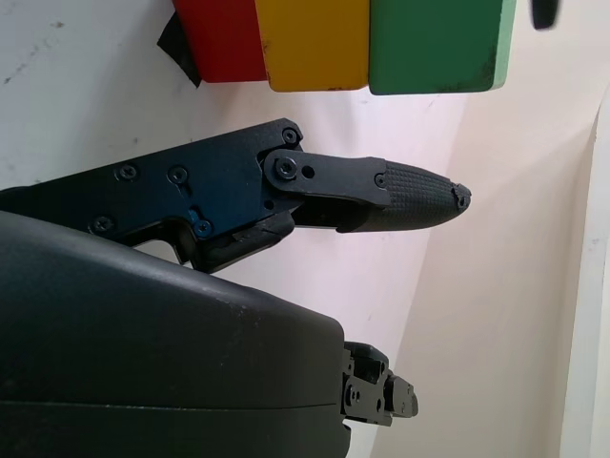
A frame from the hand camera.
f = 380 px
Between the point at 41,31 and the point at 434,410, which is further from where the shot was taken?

point at 434,410

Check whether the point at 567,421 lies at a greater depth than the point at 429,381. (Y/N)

N

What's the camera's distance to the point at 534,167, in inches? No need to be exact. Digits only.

17

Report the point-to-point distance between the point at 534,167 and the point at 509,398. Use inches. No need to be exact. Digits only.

10

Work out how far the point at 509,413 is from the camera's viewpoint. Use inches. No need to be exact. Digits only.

13

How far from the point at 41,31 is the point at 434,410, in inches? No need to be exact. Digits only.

16

